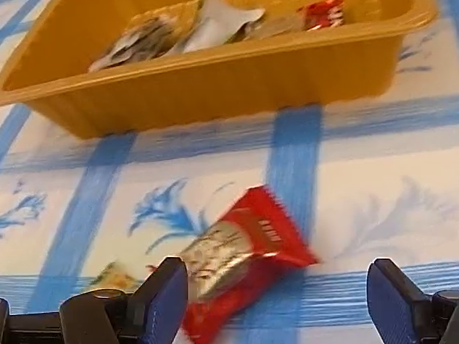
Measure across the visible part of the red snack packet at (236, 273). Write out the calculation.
Actual span ≈ 3.5 cm
Edges: (204, 232), (257, 299)
Span in pixels = √((257 - 204)² + (299 - 232)²) = 85 px
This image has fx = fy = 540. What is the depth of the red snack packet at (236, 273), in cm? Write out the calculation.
Depth = focal length · actual span / span in pixels = 540 · 3.5 / 85 = 22.2 cm
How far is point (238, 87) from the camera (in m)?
0.30
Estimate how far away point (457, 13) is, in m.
0.34
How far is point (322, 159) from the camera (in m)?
0.28
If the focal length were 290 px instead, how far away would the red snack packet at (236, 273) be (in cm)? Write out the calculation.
Depth = focal length · actual span / span in pixels = 290 · 3.5 / 85 = 11.9 cm
